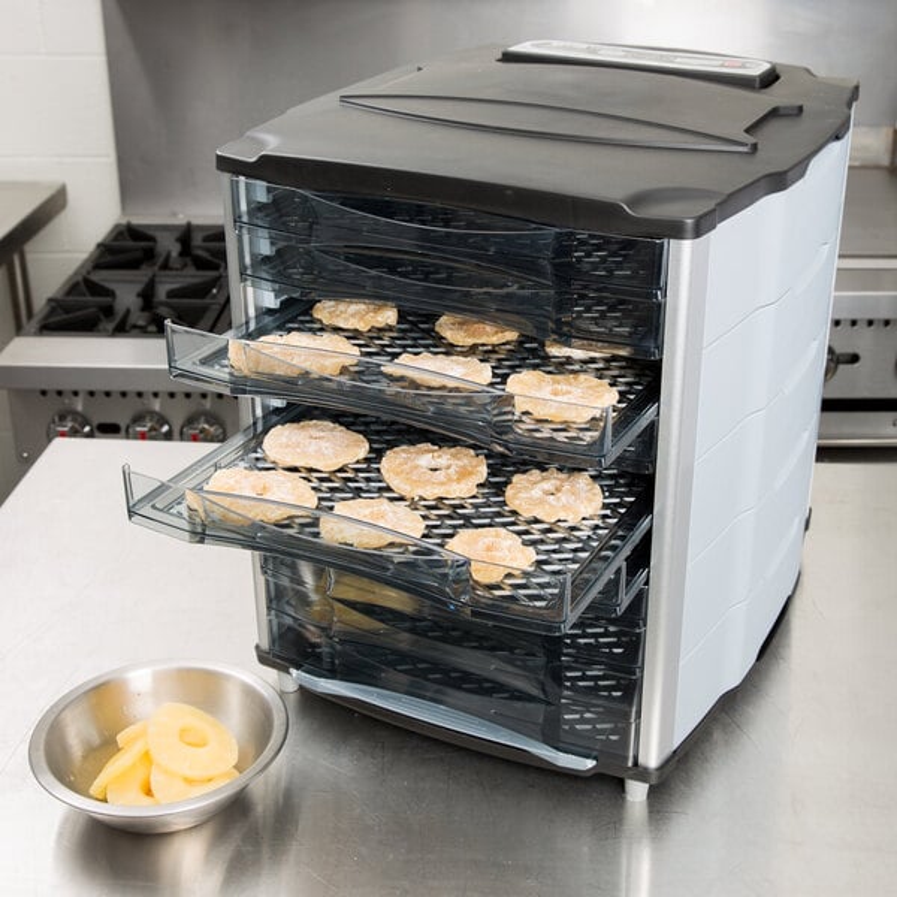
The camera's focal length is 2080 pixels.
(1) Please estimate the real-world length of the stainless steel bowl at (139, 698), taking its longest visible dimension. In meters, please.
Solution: 0.18
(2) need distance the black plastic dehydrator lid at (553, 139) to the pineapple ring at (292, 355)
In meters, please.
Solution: 0.22
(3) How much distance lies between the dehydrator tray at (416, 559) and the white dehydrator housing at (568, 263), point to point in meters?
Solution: 0.21
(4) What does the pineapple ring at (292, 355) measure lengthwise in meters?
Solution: 0.09
